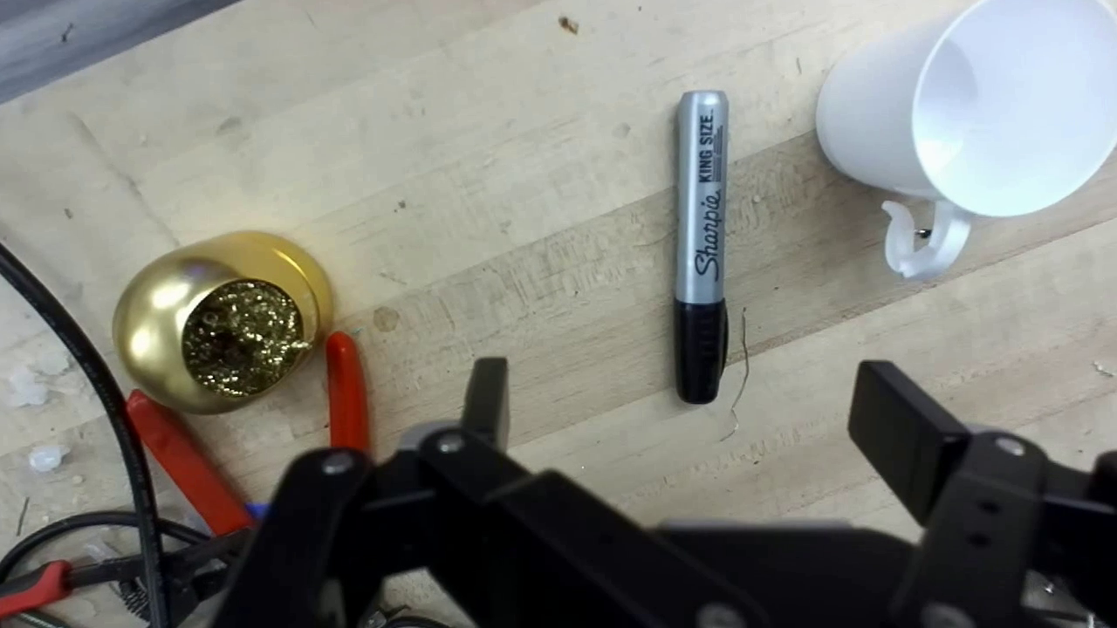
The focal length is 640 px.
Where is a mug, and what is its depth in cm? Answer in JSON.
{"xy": [886, 113], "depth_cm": 22.2}
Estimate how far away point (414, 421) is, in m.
0.32
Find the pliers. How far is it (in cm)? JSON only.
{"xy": [347, 392], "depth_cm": 29.5}
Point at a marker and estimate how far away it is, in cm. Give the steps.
Pixel: (703, 246)
Edge pixels: (701, 91), (701, 404)
Apparent size = 404 - 91 = 313 px
True size: about 13.9 cm
Depth = focal length * true size / apparent size = 640 * 13.9 / 313 = 28.4 cm
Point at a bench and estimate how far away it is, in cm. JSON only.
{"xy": [524, 219], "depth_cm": 29.2}
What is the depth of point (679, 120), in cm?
27.3
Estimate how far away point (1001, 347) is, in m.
0.32
